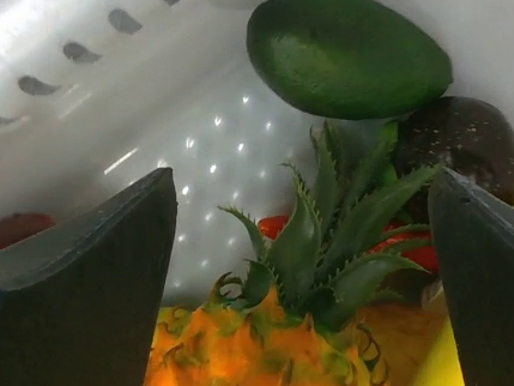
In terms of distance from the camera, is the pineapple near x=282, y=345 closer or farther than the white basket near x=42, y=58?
farther
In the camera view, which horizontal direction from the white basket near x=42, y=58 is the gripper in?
right
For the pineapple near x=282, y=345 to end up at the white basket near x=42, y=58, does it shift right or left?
left
